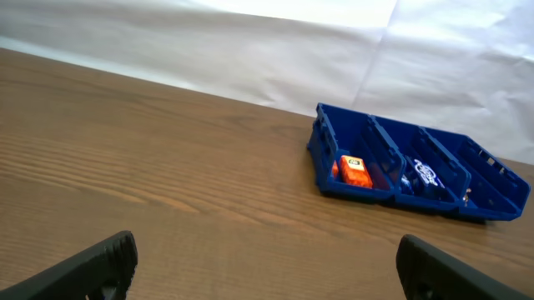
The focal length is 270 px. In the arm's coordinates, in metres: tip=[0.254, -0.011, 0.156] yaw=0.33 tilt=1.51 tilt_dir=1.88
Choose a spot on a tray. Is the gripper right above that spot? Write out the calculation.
Tray: pixel (350, 190)
Where the gripper would land: below the image
Offset right in the image: about 0.143 m
Offset up in the image: about 0.236 m
Image right, in the arm's axes = (cos(yaw), sin(yaw)) = (cos(0.33), sin(0.33)) = (0.946, 0.324)
Image up, in the arm's axes = (-sin(yaw), cos(yaw)) = (-0.324, 0.946)
Move = offset right * image right + offset up * image up = 0.143 * (0.946, 0.324) + 0.236 * (-0.324, 0.946) = (0.059, 0.270) m
Target = tip + move = (0.254, -0.011) + (0.059, 0.270) = (0.313, 0.259) m
Length of the move = sqrt(0.059^2 + 0.270^2) = 0.276 m
Lined up (within 0.02 m)? 0.276 >= 0.02, so no
